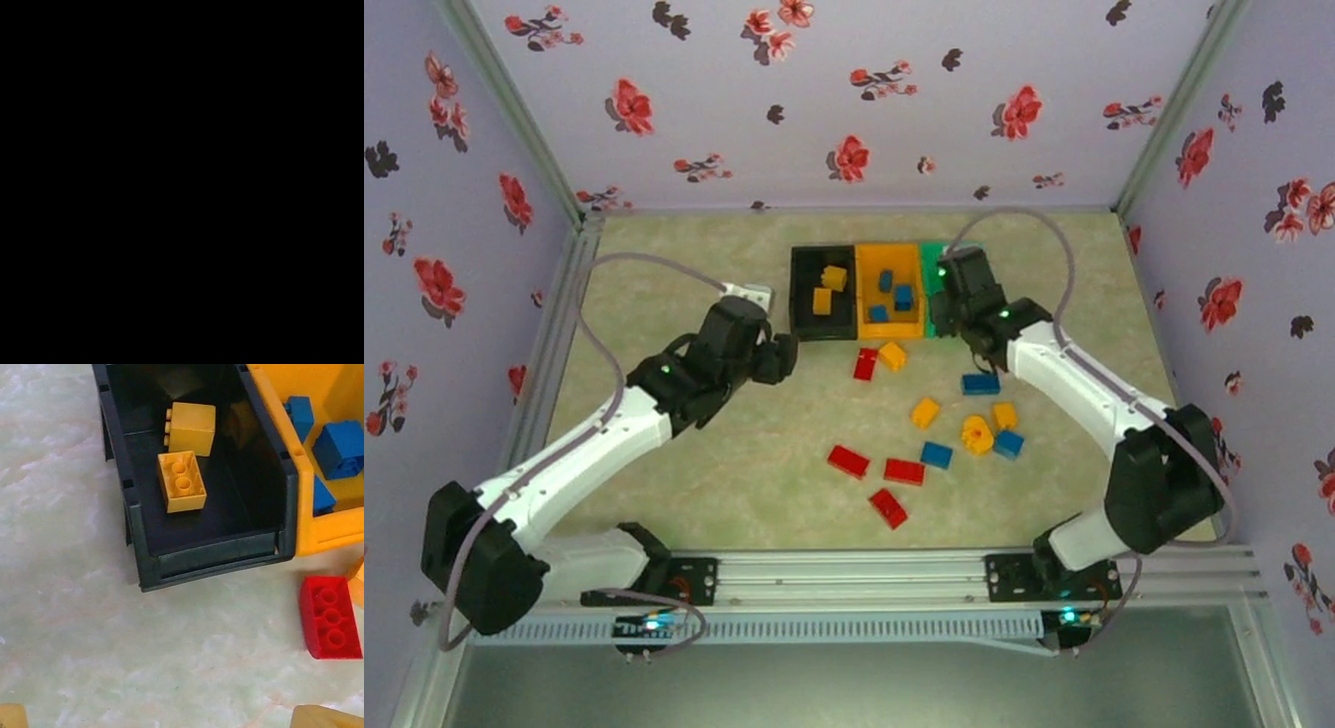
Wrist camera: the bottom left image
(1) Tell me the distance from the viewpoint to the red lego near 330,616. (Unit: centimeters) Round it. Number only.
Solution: 29
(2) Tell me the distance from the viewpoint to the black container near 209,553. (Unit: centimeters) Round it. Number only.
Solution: 28
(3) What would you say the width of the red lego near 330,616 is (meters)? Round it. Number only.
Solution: 0.04
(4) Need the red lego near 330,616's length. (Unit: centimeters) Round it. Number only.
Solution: 6
